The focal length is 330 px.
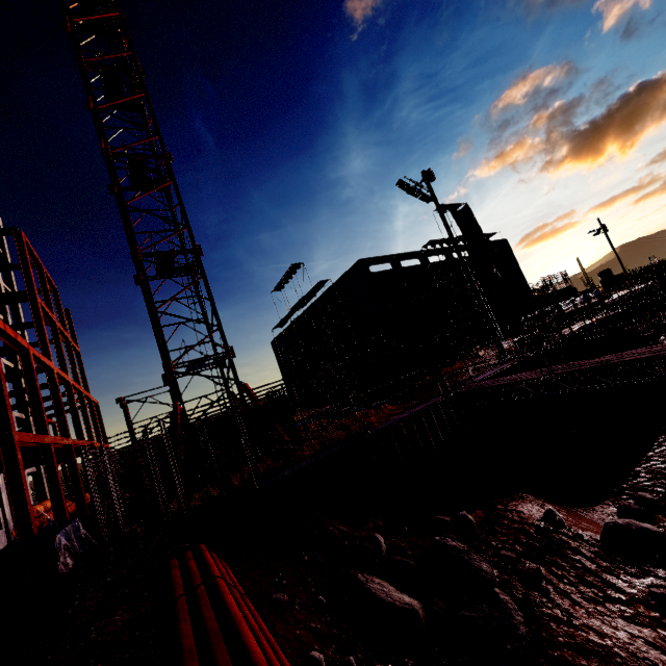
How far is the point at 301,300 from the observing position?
37.2 metres

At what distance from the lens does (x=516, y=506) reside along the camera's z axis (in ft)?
38.6

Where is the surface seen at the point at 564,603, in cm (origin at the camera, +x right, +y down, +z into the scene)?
(514, 599, 739)

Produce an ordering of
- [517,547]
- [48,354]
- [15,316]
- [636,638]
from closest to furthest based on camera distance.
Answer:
[636,638] < [517,547] < [48,354] < [15,316]

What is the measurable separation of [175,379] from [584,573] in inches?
556

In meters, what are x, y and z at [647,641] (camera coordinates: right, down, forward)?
(6.15, 6.03, 6.51)

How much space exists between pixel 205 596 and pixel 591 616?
8712 mm

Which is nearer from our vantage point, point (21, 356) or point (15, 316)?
point (21, 356)

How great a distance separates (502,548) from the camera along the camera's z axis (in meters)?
8.96

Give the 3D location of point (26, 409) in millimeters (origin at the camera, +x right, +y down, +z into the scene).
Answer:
(-23238, 5800, 25250)

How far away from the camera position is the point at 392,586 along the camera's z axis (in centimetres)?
755

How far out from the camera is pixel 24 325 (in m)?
20.5

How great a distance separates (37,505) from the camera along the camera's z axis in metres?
19.1

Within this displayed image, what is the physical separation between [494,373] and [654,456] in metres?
11.3

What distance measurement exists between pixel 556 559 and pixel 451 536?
2759 millimetres

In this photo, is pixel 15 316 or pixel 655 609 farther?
pixel 15 316

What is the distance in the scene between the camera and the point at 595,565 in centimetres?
870

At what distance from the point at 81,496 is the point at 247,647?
1966cm

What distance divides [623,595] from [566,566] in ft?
3.70

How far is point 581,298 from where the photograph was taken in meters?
21.5

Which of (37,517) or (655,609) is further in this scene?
(37,517)

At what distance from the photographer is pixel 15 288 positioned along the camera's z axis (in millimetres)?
30375

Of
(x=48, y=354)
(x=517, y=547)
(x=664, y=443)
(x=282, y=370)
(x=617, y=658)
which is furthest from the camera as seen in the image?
(x=282, y=370)
